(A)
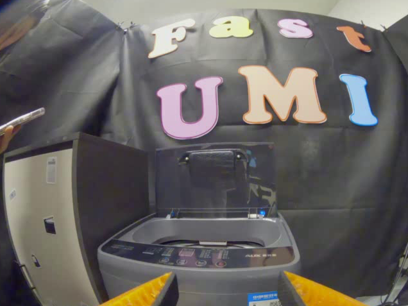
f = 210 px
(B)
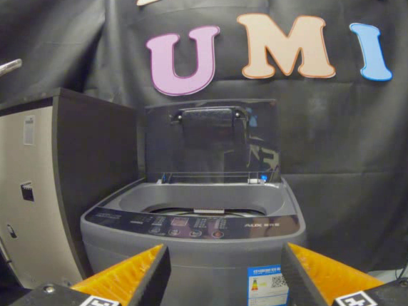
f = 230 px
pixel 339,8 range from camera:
646 millimeters
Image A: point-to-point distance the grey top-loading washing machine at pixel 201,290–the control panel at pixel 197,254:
78 millimeters
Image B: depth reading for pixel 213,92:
767 millimeters
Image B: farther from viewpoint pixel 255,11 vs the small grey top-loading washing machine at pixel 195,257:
pixel 255,11
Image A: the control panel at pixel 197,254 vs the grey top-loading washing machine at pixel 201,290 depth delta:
72 millimeters
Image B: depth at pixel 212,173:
569 millimeters
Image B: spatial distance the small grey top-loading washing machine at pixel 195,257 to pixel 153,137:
400 millimeters
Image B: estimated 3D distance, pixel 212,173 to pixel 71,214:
343 millimeters
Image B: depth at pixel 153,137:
593 millimeters
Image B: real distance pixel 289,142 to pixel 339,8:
684 millimeters
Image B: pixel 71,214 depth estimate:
351 millimeters
